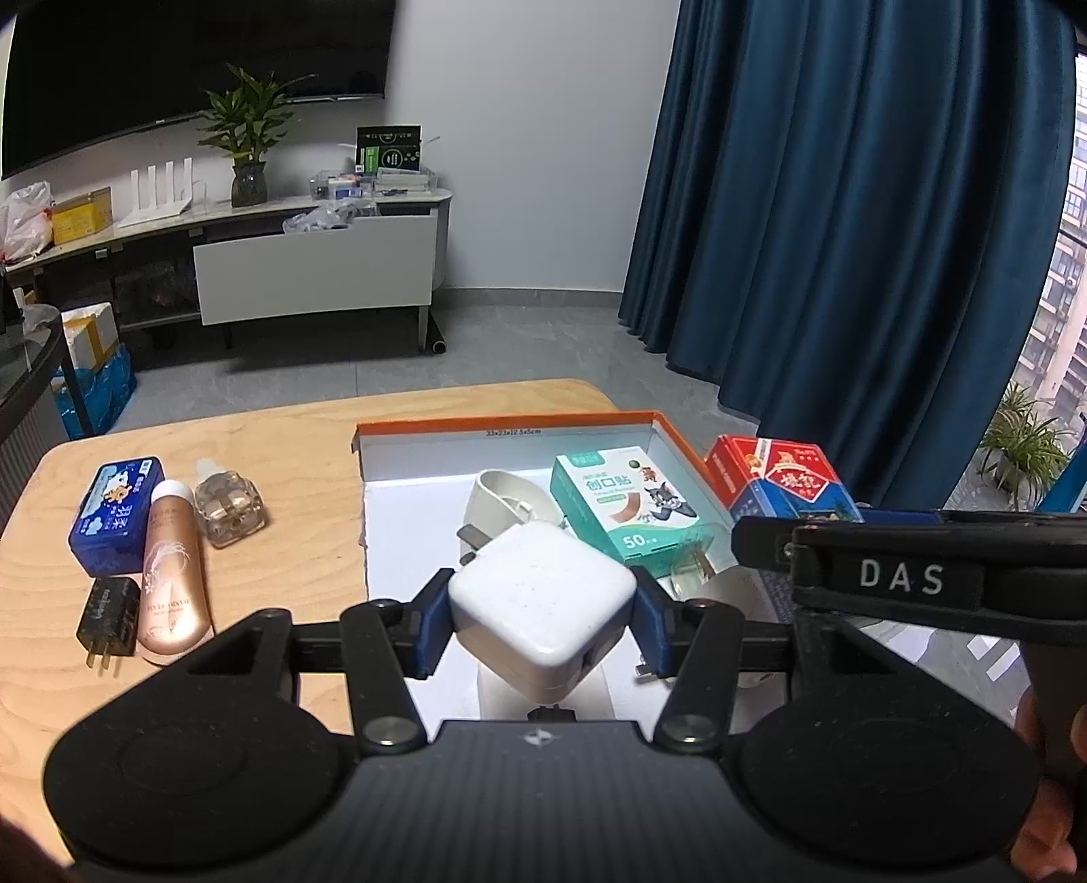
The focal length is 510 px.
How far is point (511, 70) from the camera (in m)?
1.19
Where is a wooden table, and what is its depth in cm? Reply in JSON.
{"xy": [286, 435], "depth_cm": 37.2}
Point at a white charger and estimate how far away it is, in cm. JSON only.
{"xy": [544, 598], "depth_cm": 12.0}
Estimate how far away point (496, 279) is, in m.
1.65
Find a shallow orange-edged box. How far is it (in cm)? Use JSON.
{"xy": [503, 428], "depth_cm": 34.4}
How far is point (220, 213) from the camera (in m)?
0.96
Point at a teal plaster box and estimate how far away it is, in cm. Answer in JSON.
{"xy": [626, 507], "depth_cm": 30.4}
